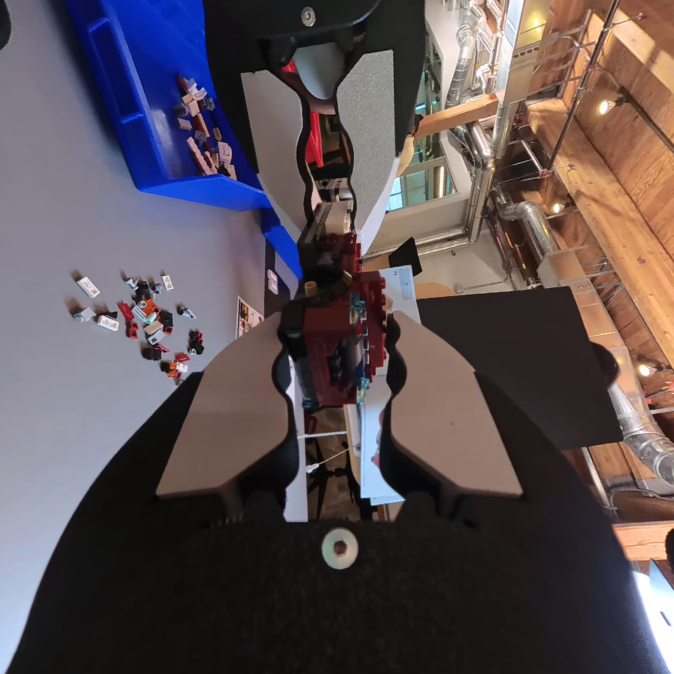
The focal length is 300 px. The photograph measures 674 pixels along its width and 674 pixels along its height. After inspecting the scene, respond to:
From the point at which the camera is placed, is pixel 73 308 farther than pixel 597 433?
No

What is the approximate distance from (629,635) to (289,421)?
6.7cm

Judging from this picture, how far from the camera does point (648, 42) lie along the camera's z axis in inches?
83.67

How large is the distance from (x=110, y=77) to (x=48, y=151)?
4.17 inches

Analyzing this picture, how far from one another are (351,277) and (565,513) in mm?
94

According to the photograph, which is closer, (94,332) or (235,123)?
(235,123)

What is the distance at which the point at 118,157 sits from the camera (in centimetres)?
32.0

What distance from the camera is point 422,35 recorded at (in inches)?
5.03

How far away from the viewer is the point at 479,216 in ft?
15.242

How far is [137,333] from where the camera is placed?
300 mm

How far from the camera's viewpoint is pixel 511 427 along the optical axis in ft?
0.244

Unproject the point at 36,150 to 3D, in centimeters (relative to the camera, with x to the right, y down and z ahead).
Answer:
(-23.8, -14.7, 24.3)

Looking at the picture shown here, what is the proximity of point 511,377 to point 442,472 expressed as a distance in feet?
1.754

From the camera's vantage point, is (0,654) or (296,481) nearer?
(0,654)

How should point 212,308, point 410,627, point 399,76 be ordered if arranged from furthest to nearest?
point 212,308 > point 399,76 > point 410,627

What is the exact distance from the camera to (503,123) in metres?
3.673

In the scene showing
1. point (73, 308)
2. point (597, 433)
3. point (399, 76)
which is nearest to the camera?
point (399, 76)

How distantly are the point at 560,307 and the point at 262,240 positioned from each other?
60.7 cm

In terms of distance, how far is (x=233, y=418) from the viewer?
78 mm

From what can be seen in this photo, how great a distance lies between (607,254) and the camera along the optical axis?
114.89 inches

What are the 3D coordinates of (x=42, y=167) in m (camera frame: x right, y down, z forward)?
(-0.235, -0.135, 0.245)

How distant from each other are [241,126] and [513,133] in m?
5.304

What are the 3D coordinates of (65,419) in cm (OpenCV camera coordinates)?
(-20.1, 6.1, 22.8)
